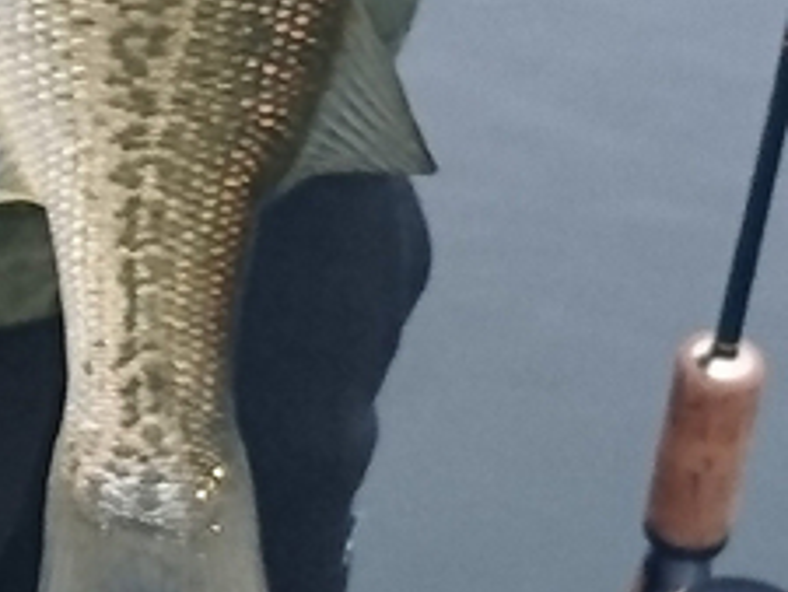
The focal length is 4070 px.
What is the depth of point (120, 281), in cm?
109.4
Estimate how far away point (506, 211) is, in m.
1.893
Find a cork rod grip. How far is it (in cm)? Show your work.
Pixel: (705, 446)
Opposite edges: (681, 551), (712, 338)
Span in pixels = √((712 - 681)² + (551 - 338)²) = 215 px
Actual span ≈ 7.5 cm
Distance = focal length · actual span / span in pixels = 4070 · 7.5 / 215 = 142.0 cm
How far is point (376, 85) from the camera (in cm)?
110.0
